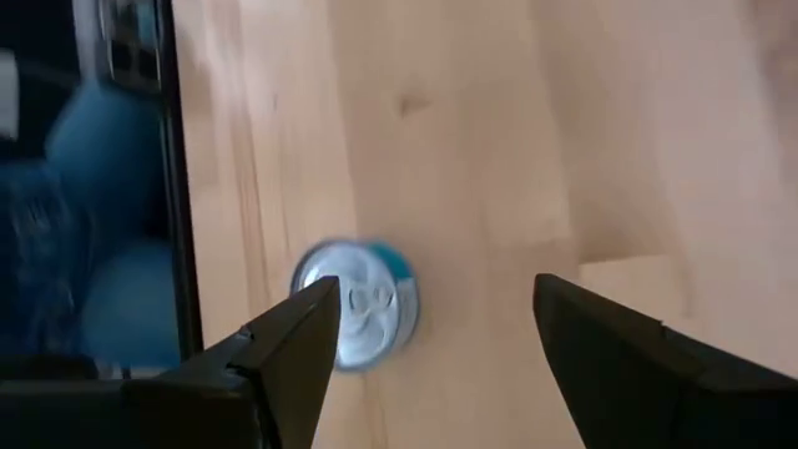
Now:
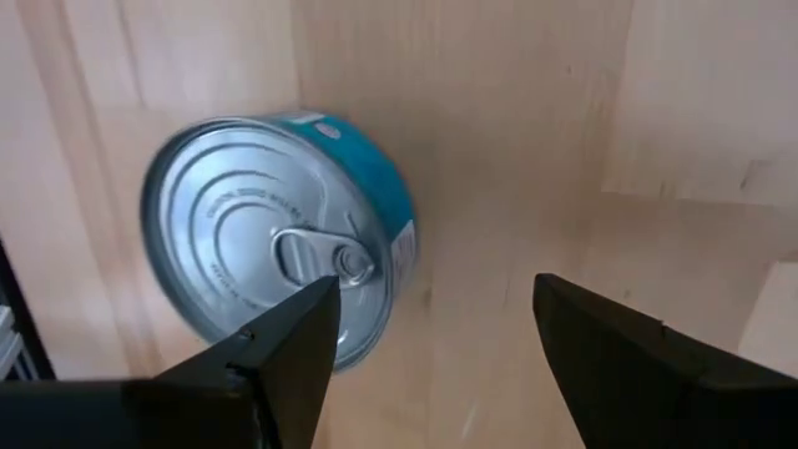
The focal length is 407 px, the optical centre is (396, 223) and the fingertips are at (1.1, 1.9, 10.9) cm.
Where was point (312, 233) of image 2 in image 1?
[364, 287]
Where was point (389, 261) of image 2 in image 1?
[397, 293]
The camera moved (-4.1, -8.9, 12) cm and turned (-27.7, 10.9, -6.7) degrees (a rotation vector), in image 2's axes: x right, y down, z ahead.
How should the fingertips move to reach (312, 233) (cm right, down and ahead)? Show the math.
Match in image 1: (364, 287)
Lens distortion: small
With the camera's turn undone = (364, 287) rotated by (27.7, -10.9, 6.7) degrees = (283, 74)
Parallax in y = 74 - 233 = -159 px
Pixels from centre = 74 - 223 = -149 px
Depth = (focal length * move down - pixels from centre * move ahead) / parallax = (407 * (-8.9) - (-149) * 12) / (-159) = (-3622.3 - (-1788)) / (-159) = -1834.3 / (-159) = 11.5 cm
Right of the camera = (x - centre x) * depth / focal length = (312 - 396) * 11.5 / 407 = -2.4 cm
Down from the camera = (y - centre y) * depth / focal length = (233 - 223) * 11.5 / 407 = 0.3 cm
From the fingertips = (right, down, depth) - fingertips = (-2.4, 0.3, 11.5) - (1.1, 1.9, 10.9) = (-3.5, -1.6, 0.6) cm
Between the fingers? maybe
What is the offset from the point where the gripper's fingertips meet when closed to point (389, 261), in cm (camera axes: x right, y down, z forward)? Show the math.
Match in image 1: (397, 293)
Lens distortion: small
With the camera's turn undone = (397, 293) rotated by (27.7, -10.9, 6.7) degrees = (319, 85)
Parallax in y = 85 - 261 = -176 px
Pixels from centre = 85 - 223 = -138 px
Depth = (focal length * move down - pixels from centre * move ahead) / parallax = (407 * (-8.9) - (-138) * 12) / (-176) = (-3622.3 - (-1656)) / (-176) = -1966.3 / (-176) = 11.2 cm
Right of the camera = (x - centre x) * depth / focal length = (389 - 396) * 11.2 / 407 = -0.2 cm
Down from the camera = (y - centre y) * depth / focal length = (261 - 223) * 11.2 / 407 = 1.0 cm
From the fingertips = (right, down, depth) - fingertips = (-0.2, 1.0, 11.2) - (1.1, 1.9, 10.9) = (-1.3, -0.9, 0.3) cm
Between the fingers? yes
